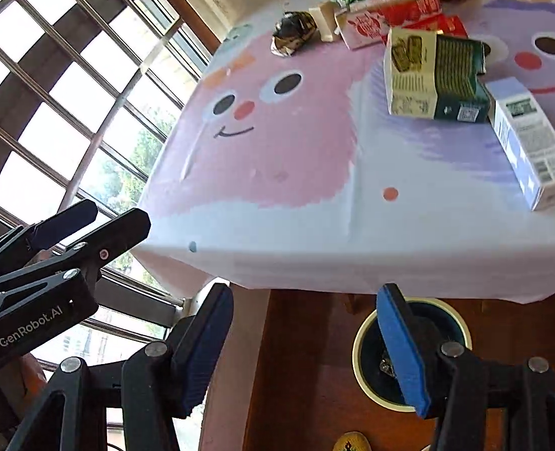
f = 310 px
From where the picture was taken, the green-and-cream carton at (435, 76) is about 23.6cm away.
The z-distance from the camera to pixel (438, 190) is 22.2cm.
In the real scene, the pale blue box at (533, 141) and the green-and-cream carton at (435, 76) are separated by 11.8cm, point to point.
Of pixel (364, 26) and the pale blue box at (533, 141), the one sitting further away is pixel (364, 26).
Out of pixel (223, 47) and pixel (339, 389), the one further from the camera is pixel (339, 389).
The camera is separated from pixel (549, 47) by 20.2cm.
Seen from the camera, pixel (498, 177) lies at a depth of 19.6cm.
